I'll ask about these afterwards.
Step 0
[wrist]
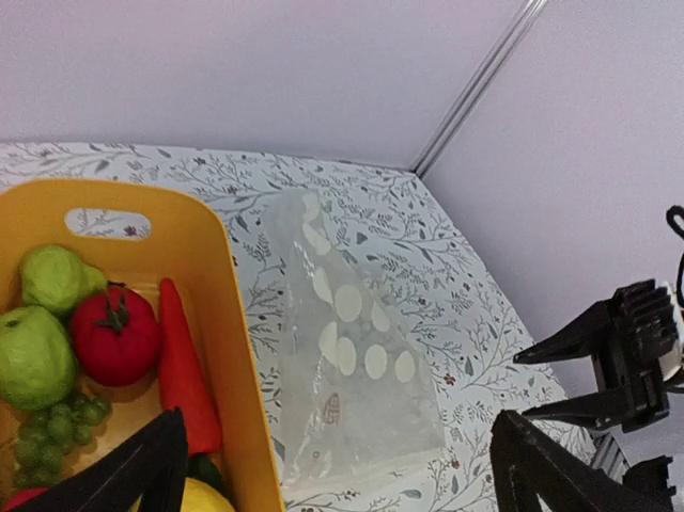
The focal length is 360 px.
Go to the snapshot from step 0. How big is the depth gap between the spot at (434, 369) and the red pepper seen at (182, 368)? 0.177 m.
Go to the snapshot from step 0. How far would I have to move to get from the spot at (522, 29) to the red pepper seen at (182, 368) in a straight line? 0.825 m.
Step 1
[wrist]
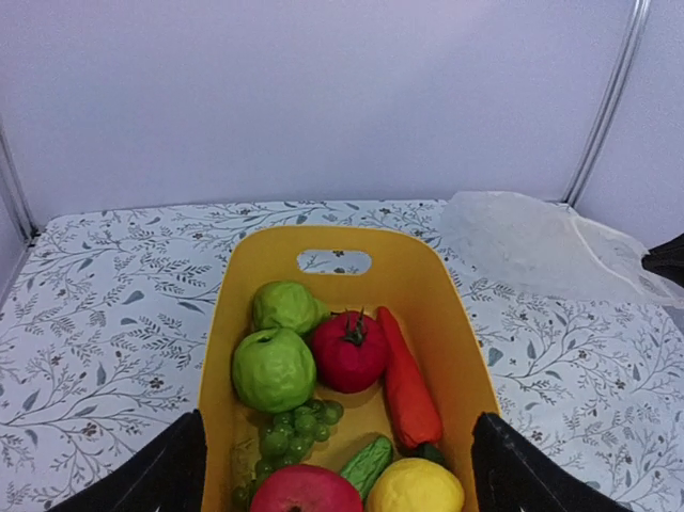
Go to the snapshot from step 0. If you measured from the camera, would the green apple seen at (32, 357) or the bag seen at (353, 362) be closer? The green apple.
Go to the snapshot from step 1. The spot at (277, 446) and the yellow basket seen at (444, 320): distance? 0.189 m.
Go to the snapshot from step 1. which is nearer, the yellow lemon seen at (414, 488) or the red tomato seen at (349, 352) The yellow lemon.
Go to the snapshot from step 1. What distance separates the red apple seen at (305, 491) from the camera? 0.193 m.
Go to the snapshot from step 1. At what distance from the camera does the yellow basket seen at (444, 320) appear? 0.334 m.
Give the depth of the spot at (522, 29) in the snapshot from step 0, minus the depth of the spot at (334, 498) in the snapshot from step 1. 0.405 m.
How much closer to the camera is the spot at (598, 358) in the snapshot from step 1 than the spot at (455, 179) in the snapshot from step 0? 0.380 m.
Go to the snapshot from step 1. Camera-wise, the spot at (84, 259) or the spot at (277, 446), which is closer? The spot at (277, 446).
